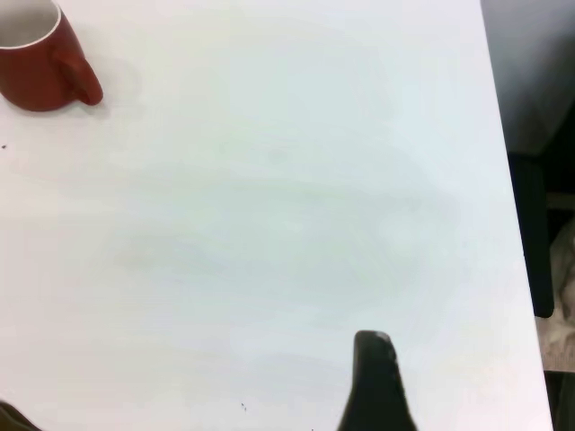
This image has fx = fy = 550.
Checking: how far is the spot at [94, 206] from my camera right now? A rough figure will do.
0.51 meters
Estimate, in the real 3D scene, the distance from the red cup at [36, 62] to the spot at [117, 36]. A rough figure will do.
0.13 meters
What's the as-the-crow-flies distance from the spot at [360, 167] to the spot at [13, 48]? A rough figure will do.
0.34 meters
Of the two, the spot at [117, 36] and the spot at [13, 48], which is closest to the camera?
the spot at [13, 48]
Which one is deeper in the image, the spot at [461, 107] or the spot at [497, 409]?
the spot at [461, 107]
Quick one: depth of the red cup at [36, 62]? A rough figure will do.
0.50 meters
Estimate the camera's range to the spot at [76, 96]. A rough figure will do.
0.56 meters
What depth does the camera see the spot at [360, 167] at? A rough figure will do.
0.55 meters
